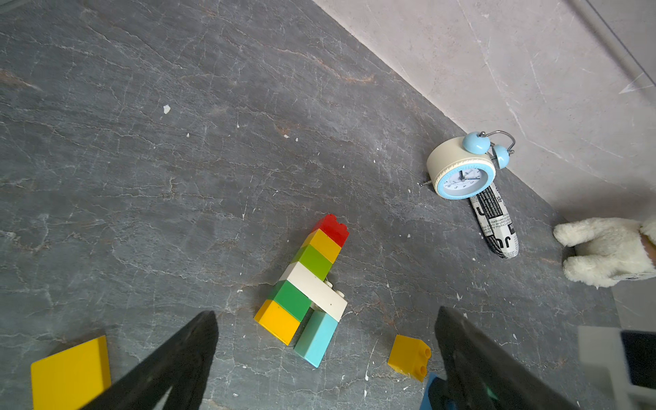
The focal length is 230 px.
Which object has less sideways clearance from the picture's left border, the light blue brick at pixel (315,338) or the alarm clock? The light blue brick.
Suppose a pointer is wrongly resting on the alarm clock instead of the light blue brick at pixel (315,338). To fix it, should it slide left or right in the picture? Left.
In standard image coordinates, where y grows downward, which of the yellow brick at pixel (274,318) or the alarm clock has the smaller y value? The alarm clock.
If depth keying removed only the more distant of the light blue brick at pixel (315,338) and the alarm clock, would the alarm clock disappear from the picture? Yes.
